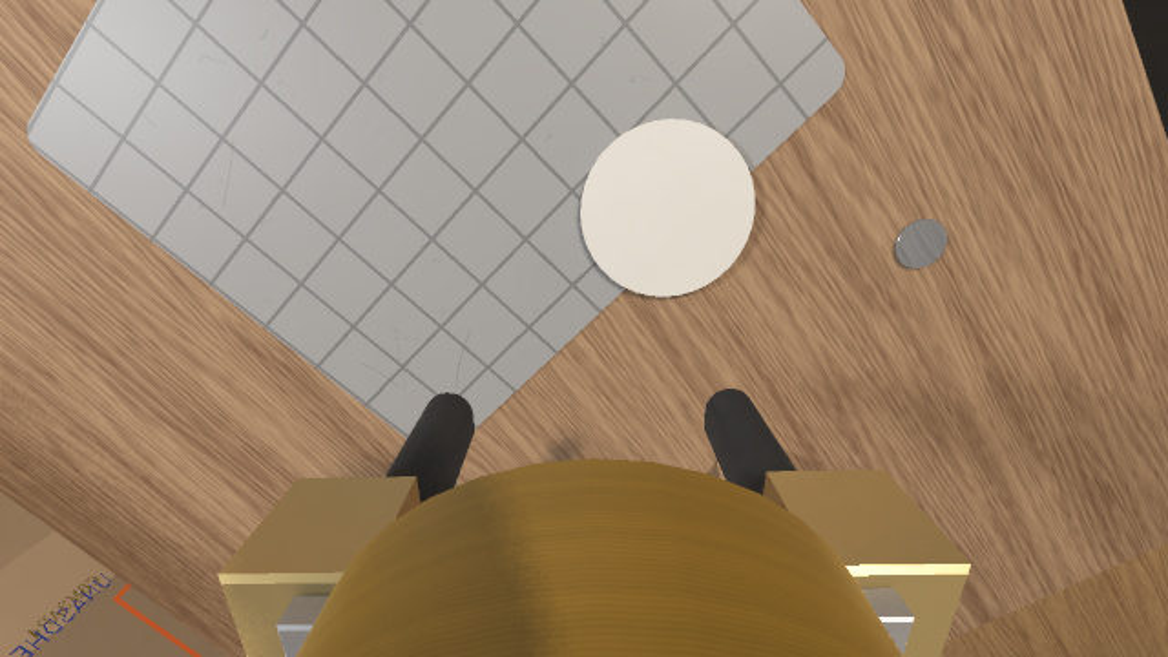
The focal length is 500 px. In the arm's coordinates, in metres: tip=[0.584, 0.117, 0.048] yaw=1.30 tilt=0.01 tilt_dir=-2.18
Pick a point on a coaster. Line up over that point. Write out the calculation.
Coaster: pixel (667, 207)
Where the gripper would land: (588, 297)
Error right in the image ≈ 0.039 m
Error up in the image ≈ 0.047 m
Image right, in the arm's axes = (cos(yaw), sin(yaw)) = (cos(1.30), sin(1.30)) = (0.267, 0.964)
Image up, in the arm's axes = (-sin(yaw), cos(yaw)) = (-0.964, 0.267)
Move = error right × image right + error up × image up = 0.039 × (0.267, 0.964) + 0.047 × (-0.964, 0.267) = (-0.035, 0.050) m
Target = tip + move = (0.584, 0.117) + (-0.035, 0.050) = (0.549, 0.167) m
Distance to move = √((-0.035)² + 0.050²) = 0.061 m
Lined up to begin with (within 0.02 m)? 0.061 ≥ 0.02, so no
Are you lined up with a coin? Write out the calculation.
Coin: pixel (920, 243)
Where the gripper would land: (588, 297)
Error right in the image ≈ 0.167 m
Error up in the image ≈ 0.027 m
Image right, in the arm's axes = (cos(yaw), sin(yaw)) = (cos(1.30), sin(1.30)) = (0.267, 0.964)
Image up, in the arm's axes = (-sin(yaw), cos(yaw)) = (-0.964, 0.267)
Move = error right × image right + error up × image up = 0.167 × (0.267, 0.964) + 0.027 × (-0.964, 0.267) = (0.019, 0.168) m
Target = tip + move = (0.584, 0.117) + (0.019, 0.168) = (0.603, 0.285) m
Distance to move = √(0.019² + 0.168²) = 0.169 m
Lined up (within 0.02 m)? 0.169 ≥ 0.02, so no
